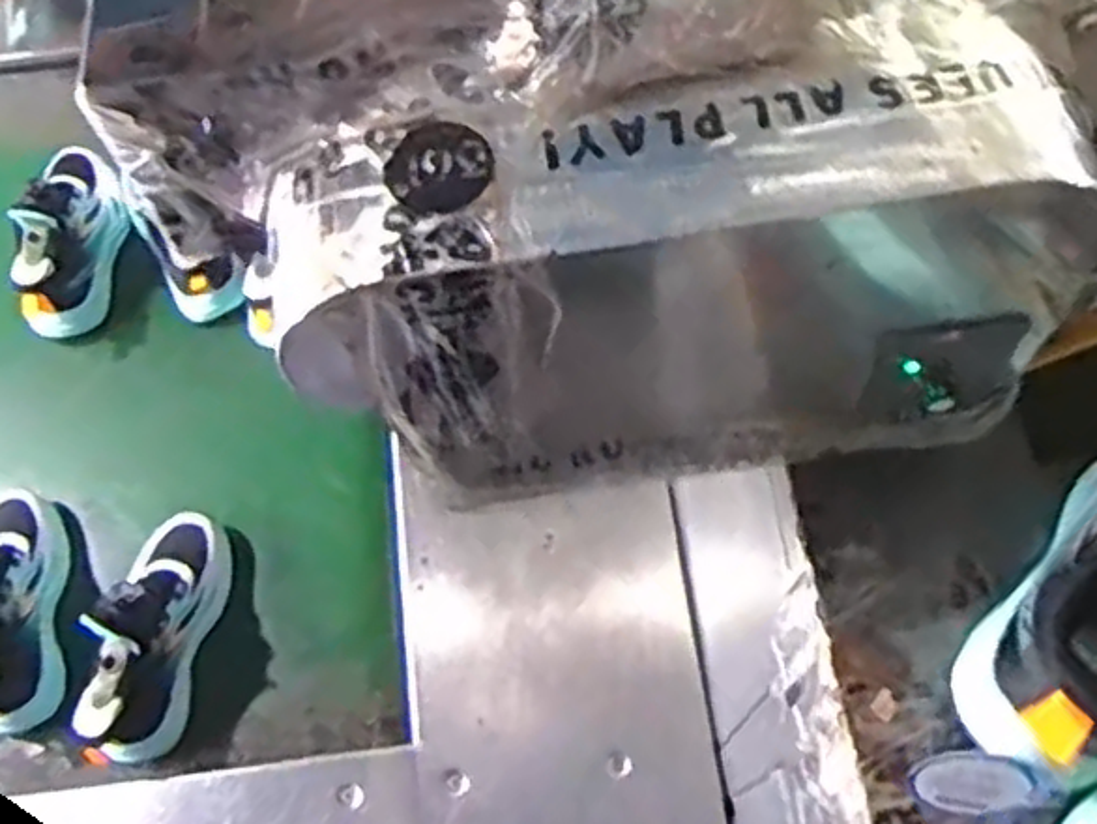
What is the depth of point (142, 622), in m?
0.873
